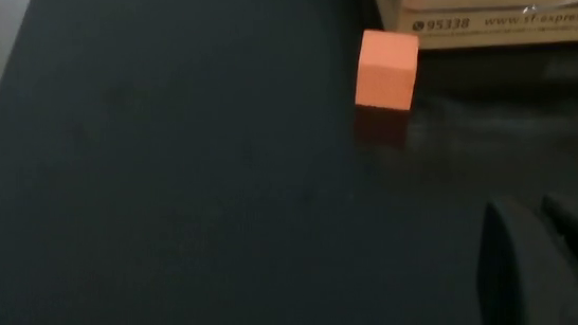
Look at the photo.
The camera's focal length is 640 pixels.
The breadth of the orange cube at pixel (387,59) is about 0.036 m.
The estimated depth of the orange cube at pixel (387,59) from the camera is 0.414 m.
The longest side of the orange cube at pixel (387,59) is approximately 0.076 m.
